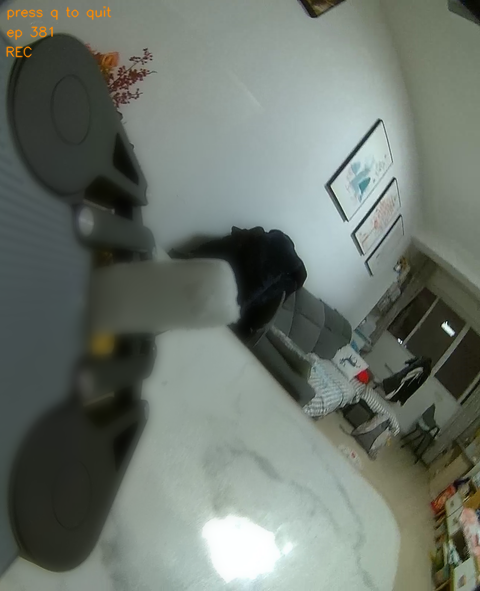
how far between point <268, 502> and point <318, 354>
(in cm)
260.0
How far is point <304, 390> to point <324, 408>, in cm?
64.3
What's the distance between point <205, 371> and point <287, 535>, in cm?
20.1
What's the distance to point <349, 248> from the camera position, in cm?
233.0
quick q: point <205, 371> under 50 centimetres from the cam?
yes
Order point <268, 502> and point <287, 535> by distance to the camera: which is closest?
point <287, 535>
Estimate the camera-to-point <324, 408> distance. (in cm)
163.7
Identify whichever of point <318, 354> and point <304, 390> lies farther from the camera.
point <318, 354>
